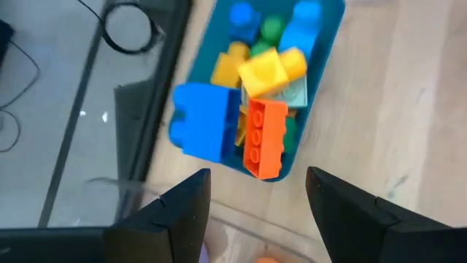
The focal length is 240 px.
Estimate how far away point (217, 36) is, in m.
0.260
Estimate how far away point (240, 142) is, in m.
0.232
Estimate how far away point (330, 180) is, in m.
0.088
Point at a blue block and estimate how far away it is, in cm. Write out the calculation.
Position in the image: (303, 26)
Opposite edges: (288, 24), (318, 33)
Apparent size = sqrt((318 - 288)^2 + (33 - 24)^2) = 31 px
Actual size: about 3.0 cm
Distance from the camera = focal length * actual size / apparent size = 240 * 3.0 / 31 = 23.2 cm
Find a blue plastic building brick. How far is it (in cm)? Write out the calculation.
Position in the image: (201, 131)
Opposite edges: (199, 157), (208, 84)
Apparent size = sqrt((208 - 199)^2 + (157 - 84)^2) = 74 px
Actual size: about 6.3 cm
Distance from the camera = focal length * actual size / apparent size = 240 * 6.3 / 74 = 20.4 cm
